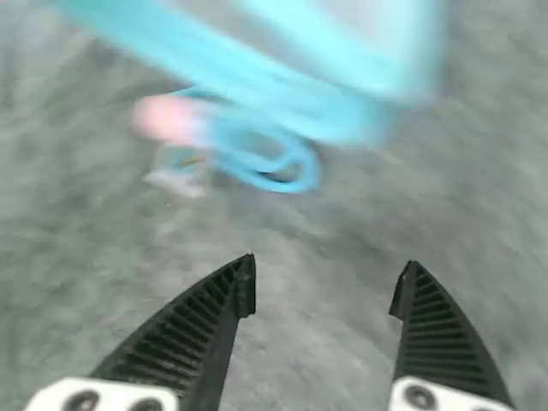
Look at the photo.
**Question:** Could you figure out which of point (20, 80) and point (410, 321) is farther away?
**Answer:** Point (20, 80)

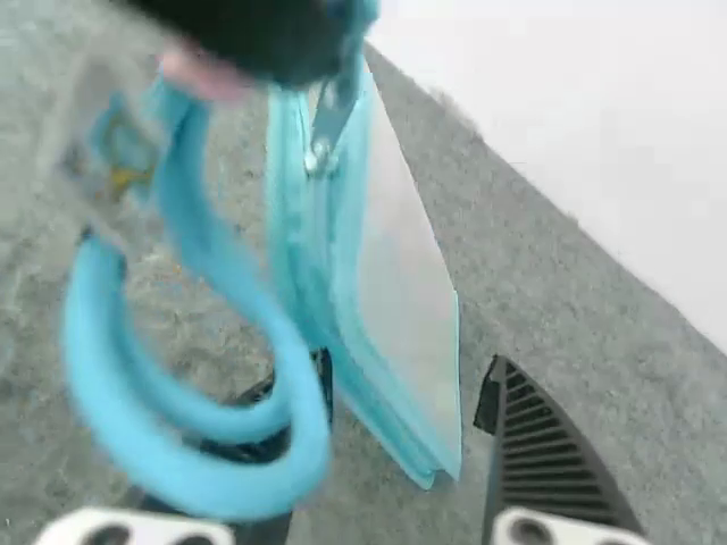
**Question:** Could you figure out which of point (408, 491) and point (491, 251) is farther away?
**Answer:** Point (491, 251)

